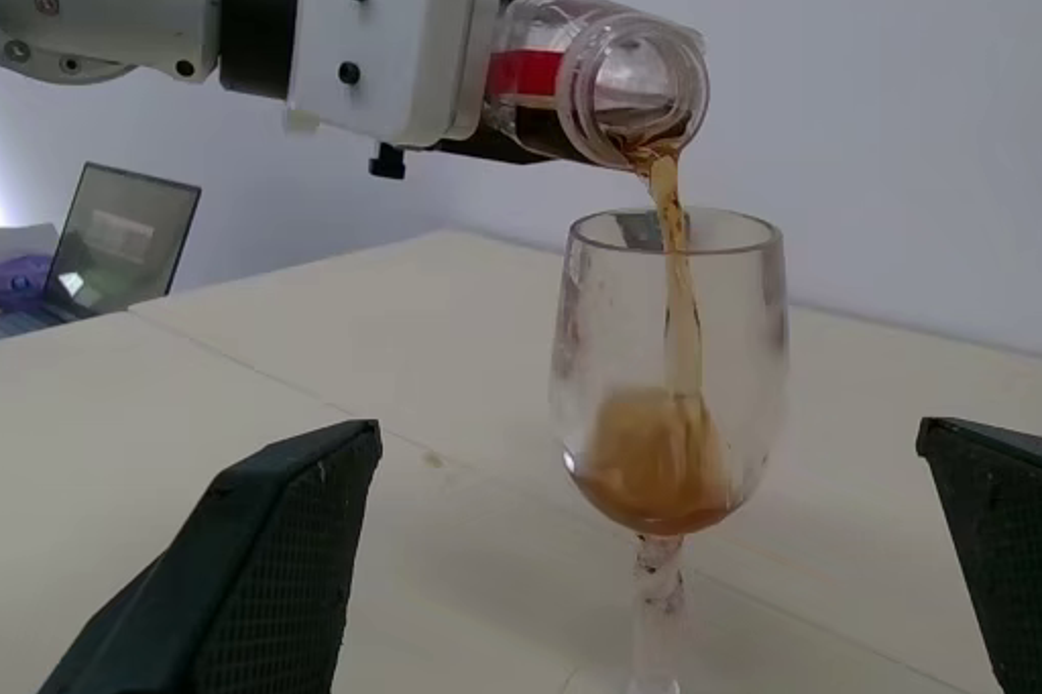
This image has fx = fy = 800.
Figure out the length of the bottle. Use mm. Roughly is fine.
57 millimetres.
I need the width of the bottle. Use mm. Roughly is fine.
40 millimetres.
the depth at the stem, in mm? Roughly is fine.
267 millimetres.
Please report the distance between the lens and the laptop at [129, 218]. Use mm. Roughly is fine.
1055 millimetres.
